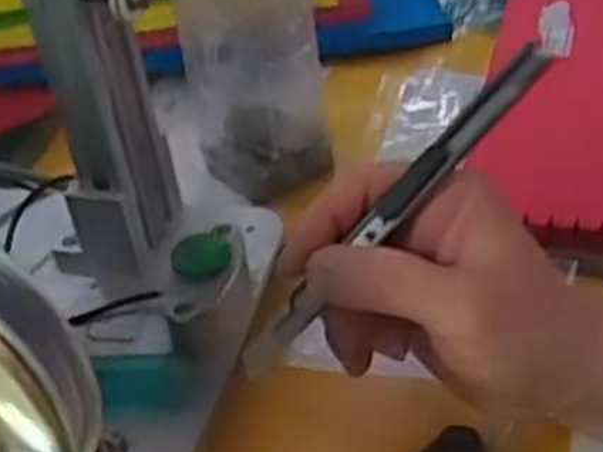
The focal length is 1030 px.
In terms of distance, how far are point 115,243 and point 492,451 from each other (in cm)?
17.8

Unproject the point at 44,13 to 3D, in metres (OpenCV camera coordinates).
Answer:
(-0.095, -0.079, 0.393)

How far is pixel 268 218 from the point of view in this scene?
1.517 feet

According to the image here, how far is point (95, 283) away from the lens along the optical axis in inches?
17.51

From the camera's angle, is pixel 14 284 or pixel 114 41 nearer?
pixel 14 284

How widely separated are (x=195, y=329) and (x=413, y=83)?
9.11 inches

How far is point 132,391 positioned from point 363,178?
0.395 ft

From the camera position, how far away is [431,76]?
22.30 inches

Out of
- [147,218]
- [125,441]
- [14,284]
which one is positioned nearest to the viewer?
[14,284]

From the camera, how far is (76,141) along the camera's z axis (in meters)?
0.417

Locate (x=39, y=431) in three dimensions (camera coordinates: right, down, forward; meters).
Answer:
(-0.054, 0.043, 0.221)

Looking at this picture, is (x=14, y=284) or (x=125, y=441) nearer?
(x=14, y=284)

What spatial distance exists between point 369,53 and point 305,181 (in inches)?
4.42

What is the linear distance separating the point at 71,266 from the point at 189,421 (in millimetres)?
102

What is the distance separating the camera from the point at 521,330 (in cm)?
32.5

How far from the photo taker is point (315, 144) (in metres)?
0.517

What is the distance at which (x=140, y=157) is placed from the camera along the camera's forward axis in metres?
0.442

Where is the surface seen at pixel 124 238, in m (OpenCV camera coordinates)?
(-0.073, 0.005, 0.438)

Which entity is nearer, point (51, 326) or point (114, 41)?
point (51, 326)

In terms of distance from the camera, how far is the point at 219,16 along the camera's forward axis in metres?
0.478

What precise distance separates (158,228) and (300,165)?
3.22 inches

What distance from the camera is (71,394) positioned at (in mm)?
236

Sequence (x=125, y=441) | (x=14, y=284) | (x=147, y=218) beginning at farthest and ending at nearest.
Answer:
(x=147, y=218), (x=125, y=441), (x=14, y=284)
